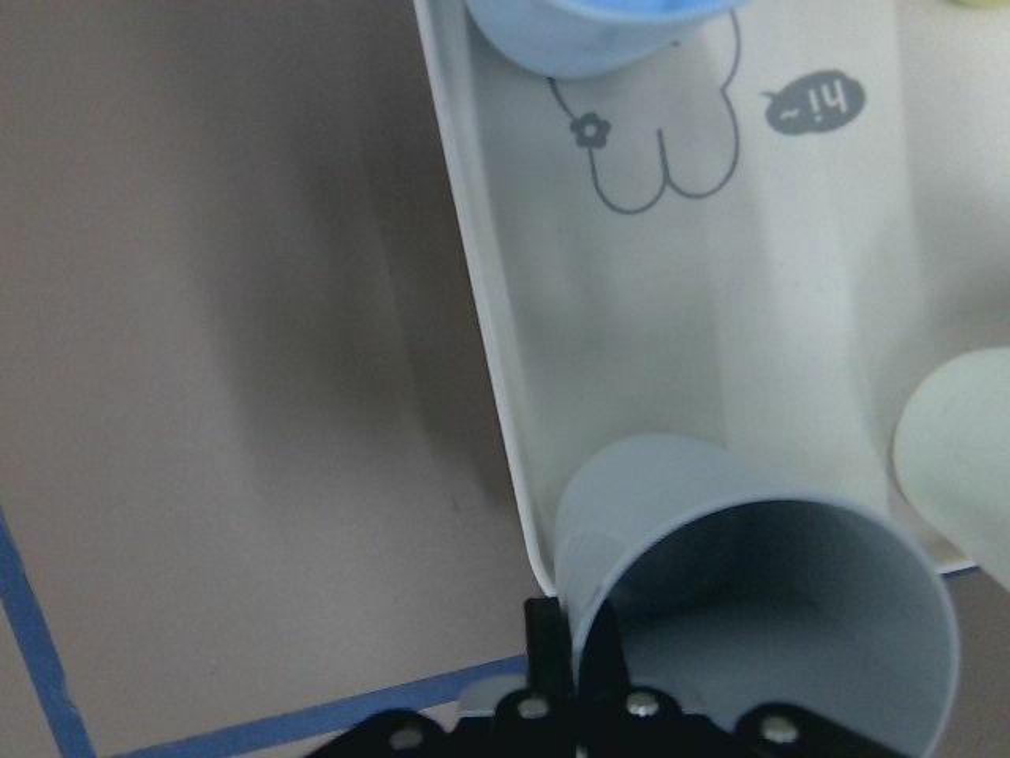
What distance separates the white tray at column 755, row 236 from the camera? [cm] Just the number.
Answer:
21.3
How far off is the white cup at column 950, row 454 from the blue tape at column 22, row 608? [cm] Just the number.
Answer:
26.8
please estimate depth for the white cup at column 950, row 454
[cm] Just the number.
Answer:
20.1
